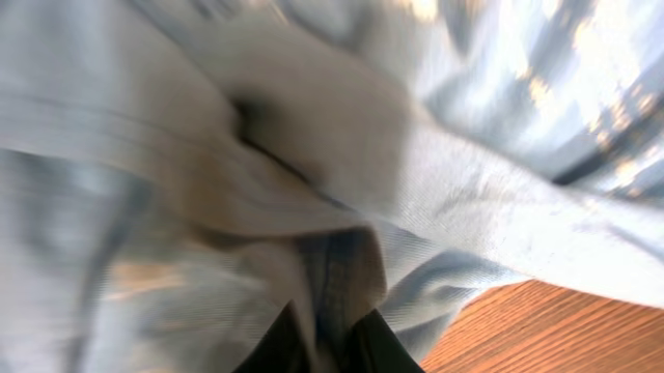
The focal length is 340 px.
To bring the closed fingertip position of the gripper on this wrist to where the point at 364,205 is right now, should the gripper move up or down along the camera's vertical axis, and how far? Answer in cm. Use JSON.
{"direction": "up", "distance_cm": 2.7}

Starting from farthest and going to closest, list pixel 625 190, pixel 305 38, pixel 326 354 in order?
1. pixel 625 190
2. pixel 305 38
3. pixel 326 354

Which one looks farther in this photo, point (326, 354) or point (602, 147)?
point (602, 147)

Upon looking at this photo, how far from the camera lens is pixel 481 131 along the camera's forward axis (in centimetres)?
12.0

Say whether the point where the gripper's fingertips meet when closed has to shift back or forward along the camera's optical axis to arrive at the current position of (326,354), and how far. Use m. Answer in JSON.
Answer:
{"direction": "back", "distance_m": 0.020}

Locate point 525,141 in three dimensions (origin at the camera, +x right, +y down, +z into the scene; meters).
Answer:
(0.070, -0.017, 0.121)

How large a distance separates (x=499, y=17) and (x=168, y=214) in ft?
0.432

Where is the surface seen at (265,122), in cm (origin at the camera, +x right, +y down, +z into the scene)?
(-2.3, -2.2, 11.4)

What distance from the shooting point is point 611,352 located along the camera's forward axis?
16.1 centimetres

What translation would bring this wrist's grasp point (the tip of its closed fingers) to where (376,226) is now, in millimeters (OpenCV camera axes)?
(17, -19, 31)

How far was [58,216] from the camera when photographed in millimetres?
121

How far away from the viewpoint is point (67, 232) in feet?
0.403

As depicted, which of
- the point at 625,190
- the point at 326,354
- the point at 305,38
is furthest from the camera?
the point at 625,190

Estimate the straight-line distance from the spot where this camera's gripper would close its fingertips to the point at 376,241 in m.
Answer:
0.039

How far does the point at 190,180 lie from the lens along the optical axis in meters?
0.119

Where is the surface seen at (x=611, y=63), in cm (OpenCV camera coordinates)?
(9.6, -4.3, 11.5)

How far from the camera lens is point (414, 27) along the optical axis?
0.106 metres

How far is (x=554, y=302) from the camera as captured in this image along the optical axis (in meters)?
0.149

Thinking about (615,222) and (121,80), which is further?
(615,222)

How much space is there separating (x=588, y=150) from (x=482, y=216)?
46mm

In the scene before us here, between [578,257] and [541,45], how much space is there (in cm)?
8.2

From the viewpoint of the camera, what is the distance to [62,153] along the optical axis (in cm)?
11.3

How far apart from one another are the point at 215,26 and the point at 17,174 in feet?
0.285

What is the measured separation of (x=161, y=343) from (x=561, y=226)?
0.170m

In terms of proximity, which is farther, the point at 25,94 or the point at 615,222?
the point at 615,222

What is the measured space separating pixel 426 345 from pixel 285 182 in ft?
0.322

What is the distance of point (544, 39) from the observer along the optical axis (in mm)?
110
